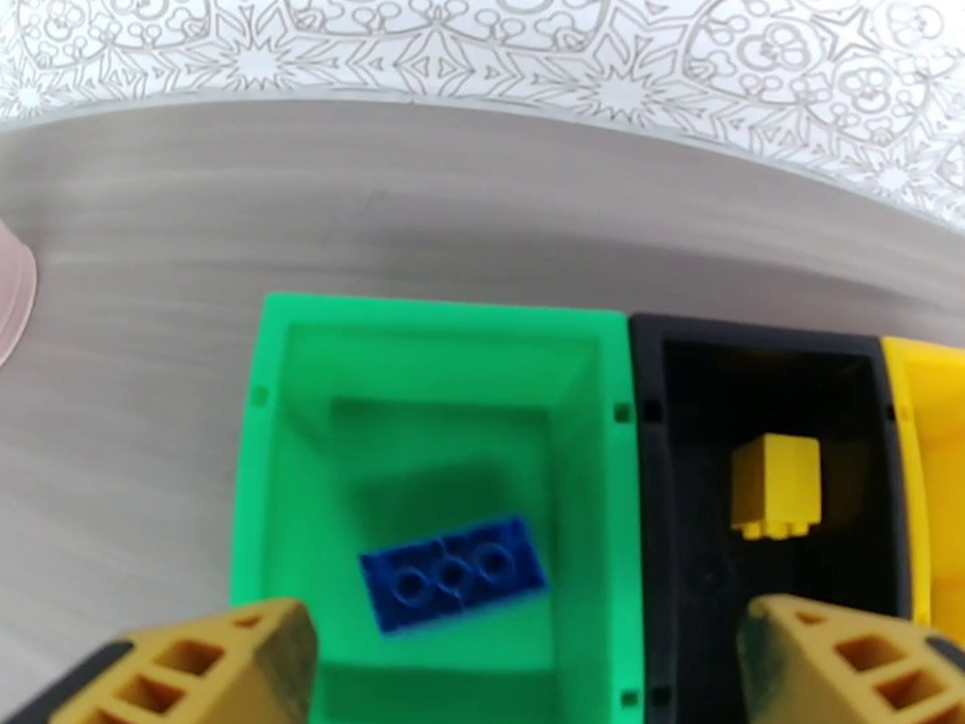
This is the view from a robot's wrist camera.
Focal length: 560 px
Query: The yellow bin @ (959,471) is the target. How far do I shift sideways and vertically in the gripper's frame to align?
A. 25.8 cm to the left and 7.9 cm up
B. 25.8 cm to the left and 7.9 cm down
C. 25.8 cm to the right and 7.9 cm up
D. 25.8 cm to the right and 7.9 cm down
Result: D
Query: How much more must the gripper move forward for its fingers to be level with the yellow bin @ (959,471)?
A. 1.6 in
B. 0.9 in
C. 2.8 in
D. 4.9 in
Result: D
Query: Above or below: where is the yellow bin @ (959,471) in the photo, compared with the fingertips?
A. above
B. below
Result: A
